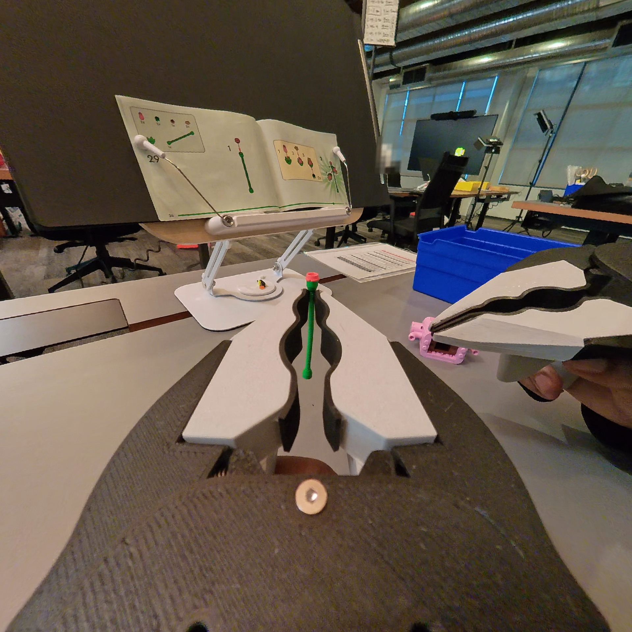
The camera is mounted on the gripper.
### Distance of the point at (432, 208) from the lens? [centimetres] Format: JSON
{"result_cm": 222.4}

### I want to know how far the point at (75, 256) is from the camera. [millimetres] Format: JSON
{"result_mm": 2423}

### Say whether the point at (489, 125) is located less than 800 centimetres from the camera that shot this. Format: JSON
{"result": true}

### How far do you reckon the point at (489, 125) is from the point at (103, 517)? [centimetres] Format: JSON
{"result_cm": 670.8}

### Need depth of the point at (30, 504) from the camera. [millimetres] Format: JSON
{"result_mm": 163}

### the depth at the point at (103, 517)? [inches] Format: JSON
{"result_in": 2.0}

